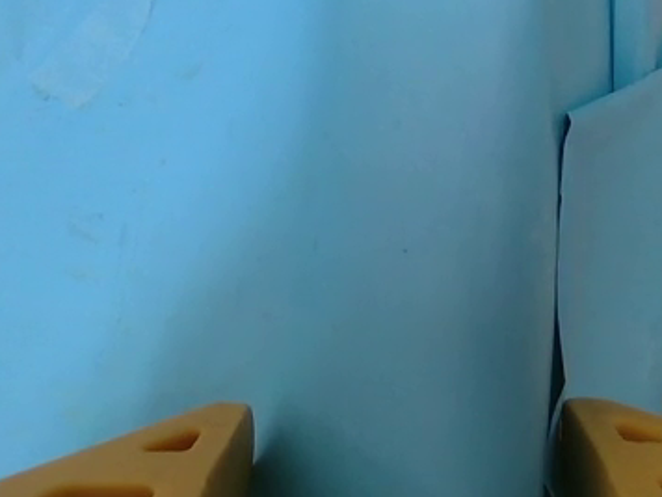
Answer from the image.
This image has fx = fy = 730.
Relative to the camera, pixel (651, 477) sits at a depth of 7.0 centimetres.
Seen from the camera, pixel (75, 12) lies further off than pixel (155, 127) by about 2.3 centimetres.
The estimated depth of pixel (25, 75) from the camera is 15.3 centimetres.
